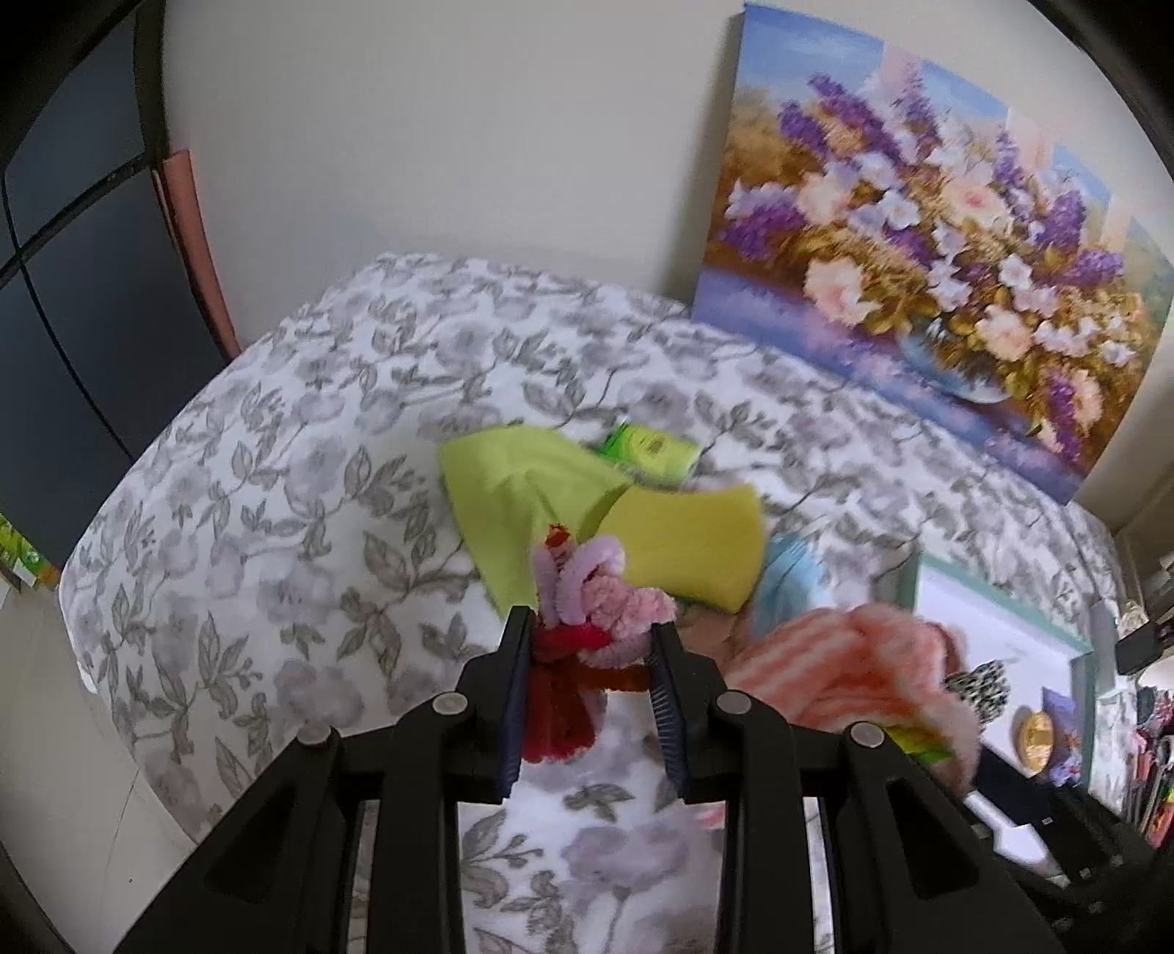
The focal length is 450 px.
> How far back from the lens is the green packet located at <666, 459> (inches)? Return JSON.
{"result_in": 12.5}
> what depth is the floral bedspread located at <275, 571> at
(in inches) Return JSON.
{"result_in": 10.9}
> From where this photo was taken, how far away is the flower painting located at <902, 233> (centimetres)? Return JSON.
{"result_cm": 30.4}
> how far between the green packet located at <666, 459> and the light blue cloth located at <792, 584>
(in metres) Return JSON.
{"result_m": 0.124}
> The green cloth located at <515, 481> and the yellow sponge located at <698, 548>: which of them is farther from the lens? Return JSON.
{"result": "green cloth"}
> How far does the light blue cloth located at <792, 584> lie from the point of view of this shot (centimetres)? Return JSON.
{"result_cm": 26.3}
